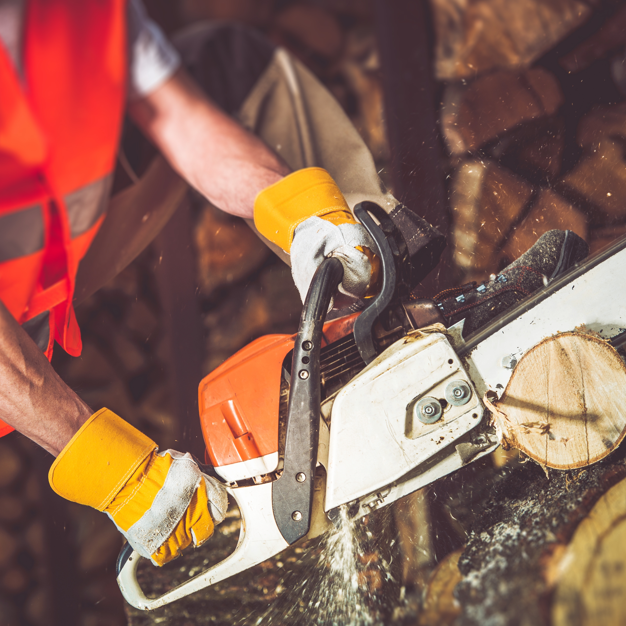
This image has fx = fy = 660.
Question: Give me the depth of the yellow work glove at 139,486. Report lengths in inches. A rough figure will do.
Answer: Roughly 25 inches from the viewpoint.

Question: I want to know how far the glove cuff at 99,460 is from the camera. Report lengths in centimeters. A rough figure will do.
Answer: Roughly 60 centimeters from the viewpoint.

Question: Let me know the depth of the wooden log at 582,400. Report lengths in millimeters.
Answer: 588 millimeters or so.

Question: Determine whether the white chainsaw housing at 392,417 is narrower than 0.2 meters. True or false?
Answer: true

